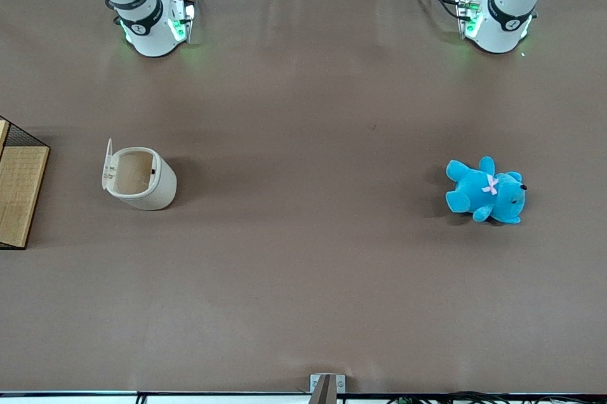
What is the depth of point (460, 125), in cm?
118.8
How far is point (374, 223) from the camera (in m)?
1.094
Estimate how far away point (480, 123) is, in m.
1.190
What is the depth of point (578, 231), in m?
1.080
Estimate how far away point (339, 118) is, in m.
1.205
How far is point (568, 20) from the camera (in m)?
1.315
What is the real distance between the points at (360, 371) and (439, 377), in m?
0.181
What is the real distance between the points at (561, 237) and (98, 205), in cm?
122.2
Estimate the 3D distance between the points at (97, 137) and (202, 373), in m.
0.720
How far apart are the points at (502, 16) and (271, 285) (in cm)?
95.9
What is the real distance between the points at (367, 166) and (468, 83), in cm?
40.7
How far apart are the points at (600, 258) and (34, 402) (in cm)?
140.6
